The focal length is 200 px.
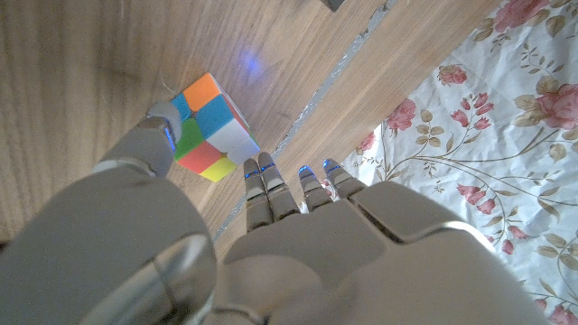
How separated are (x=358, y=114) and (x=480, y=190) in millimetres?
230

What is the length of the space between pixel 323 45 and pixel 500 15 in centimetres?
35.6

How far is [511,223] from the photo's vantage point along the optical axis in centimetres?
31.4

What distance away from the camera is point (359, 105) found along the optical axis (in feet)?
1.067

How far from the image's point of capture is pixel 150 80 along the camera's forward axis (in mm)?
136

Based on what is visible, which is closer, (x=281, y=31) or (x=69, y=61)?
(x=69, y=61)

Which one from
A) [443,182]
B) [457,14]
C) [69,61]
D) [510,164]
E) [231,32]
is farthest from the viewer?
[443,182]

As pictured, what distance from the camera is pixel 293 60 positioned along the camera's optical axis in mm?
187

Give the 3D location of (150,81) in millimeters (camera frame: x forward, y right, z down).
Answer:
(136, -91, -53)

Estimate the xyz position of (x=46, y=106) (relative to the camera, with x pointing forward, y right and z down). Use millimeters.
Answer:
(117, -137, -32)

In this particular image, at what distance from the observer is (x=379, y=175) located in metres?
0.453

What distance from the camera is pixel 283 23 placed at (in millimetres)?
155

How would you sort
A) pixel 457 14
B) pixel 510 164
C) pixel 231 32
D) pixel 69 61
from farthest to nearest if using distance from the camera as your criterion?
pixel 510 164, pixel 457 14, pixel 231 32, pixel 69 61

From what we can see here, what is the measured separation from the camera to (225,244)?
0.492 meters

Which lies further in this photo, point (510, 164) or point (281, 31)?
point (510, 164)

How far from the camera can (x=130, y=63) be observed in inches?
4.84

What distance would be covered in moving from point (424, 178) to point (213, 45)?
0.415 metres

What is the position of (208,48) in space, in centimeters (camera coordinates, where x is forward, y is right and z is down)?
(14.0, -5.3, -7.6)

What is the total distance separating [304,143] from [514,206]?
13.11 inches

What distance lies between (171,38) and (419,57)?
1.138 feet

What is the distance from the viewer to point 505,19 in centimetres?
32.1

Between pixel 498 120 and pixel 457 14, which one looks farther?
pixel 498 120
